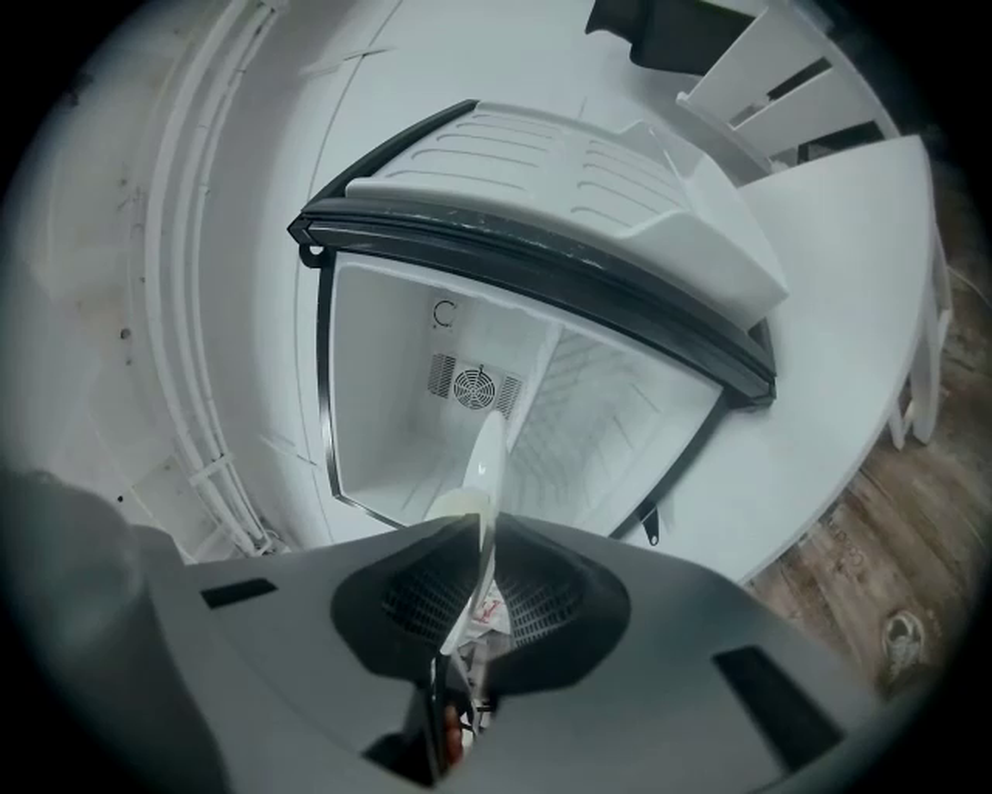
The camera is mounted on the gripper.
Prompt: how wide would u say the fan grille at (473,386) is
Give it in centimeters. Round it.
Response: Approximately 8 centimeters

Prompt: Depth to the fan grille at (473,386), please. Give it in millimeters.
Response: Approximately 445 millimeters

